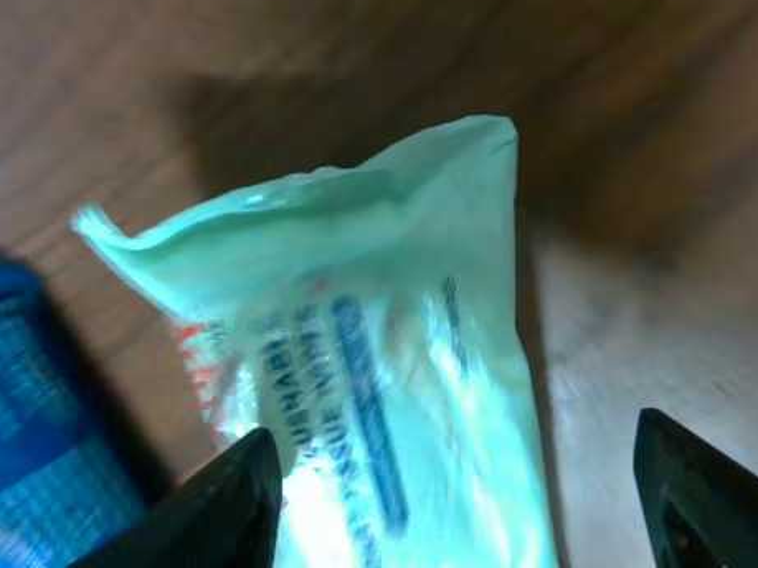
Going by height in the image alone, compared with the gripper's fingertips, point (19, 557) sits lower.
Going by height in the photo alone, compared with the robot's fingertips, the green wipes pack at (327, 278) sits higher.
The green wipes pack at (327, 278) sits 4.1 centimetres from the gripper's fingertips.
